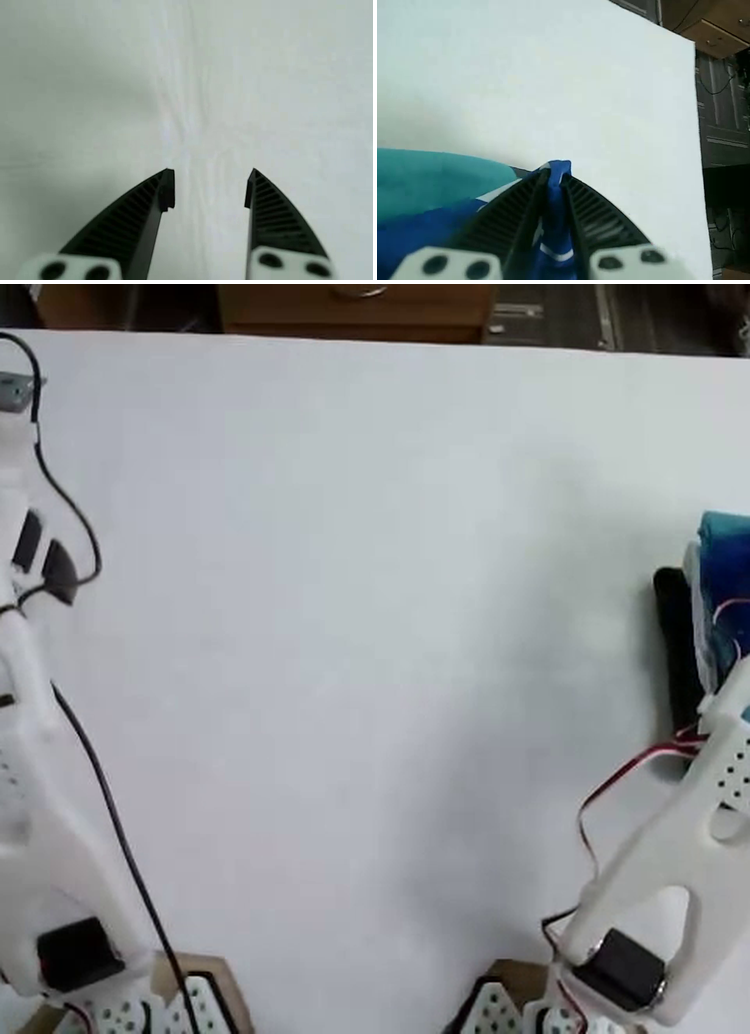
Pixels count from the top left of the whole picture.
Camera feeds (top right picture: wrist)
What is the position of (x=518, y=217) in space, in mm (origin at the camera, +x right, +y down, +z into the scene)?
(-19, 29, 97)

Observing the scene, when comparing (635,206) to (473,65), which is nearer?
(473,65)

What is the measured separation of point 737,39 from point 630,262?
1716 mm

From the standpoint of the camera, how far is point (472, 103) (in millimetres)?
211

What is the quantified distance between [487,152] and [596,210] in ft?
0.435

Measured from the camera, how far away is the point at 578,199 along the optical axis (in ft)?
0.359

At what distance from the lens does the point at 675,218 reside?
0.294m

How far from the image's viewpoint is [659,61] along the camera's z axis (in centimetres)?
33.2

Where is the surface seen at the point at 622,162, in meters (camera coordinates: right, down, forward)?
(0.056, 0.024, 0.274)

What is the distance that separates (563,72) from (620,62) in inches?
3.07

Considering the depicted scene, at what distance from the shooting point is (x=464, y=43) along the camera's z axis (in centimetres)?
21.7

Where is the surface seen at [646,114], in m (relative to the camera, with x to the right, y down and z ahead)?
(0.090, -0.029, 0.304)

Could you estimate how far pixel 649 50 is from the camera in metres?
0.326

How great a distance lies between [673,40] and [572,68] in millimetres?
175

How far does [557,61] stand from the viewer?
10.15 inches

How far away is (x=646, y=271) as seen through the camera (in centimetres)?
7.2

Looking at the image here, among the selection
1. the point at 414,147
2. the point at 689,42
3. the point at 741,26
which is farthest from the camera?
the point at 741,26

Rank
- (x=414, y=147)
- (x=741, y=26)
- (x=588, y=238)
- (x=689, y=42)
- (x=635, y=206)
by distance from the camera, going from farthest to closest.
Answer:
(x=741, y=26), (x=689, y=42), (x=635, y=206), (x=414, y=147), (x=588, y=238)

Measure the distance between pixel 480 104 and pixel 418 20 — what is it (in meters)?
0.077

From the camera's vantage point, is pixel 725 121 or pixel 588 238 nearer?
pixel 588 238

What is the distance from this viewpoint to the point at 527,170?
0.733 feet

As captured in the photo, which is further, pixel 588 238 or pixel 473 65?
pixel 473 65

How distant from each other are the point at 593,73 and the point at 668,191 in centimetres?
15.6
